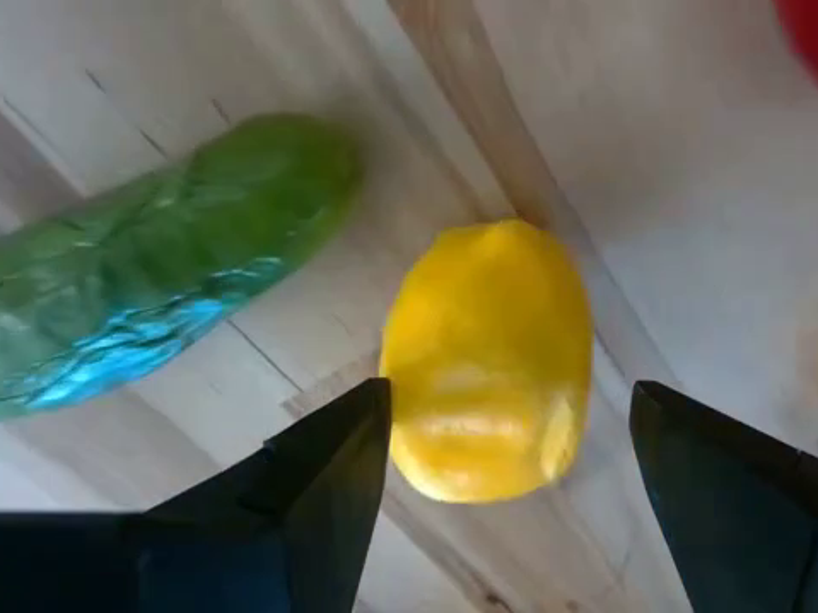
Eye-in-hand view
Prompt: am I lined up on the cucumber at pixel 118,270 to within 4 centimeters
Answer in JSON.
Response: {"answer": false}

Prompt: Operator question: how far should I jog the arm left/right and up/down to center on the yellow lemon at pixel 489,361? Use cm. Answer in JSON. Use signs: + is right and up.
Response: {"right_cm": -1, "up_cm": 1}

